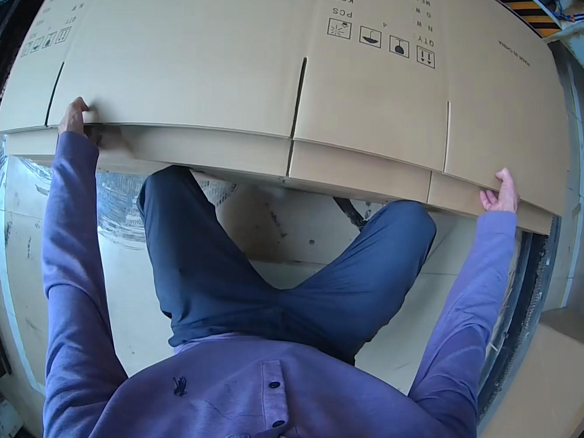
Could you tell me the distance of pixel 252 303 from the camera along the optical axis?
46.3 centimetres

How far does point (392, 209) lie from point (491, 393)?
1122 mm

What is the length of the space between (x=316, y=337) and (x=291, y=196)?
402 mm

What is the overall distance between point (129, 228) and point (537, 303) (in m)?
1.560

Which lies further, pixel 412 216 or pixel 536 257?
pixel 536 257

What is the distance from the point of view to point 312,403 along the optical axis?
0.206 m

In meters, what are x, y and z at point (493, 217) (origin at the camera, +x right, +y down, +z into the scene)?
(0.388, -0.005, 0.408)

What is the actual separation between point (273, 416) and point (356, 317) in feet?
1.021

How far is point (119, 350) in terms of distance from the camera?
0.712 meters

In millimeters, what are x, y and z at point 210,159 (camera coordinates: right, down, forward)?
(-150, -110, 471)

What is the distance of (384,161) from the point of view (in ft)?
1.594

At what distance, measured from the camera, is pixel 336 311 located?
454 millimetres

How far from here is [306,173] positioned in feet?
1.582

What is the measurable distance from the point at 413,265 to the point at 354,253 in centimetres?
12.0

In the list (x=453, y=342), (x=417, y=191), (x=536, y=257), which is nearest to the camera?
(x=453, y=342)

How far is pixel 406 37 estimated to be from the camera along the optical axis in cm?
41.1

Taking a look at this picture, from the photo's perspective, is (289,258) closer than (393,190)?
No

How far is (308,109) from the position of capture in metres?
0.416

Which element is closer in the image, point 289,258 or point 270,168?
point 270,168

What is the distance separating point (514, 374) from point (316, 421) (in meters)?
1.278

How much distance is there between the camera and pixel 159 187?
0.476 meters

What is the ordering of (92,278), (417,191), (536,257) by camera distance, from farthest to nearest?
(536,257), (417,191), (92,278)

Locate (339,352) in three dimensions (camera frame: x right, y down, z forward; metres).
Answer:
(0.090, 0.252, 0.454)
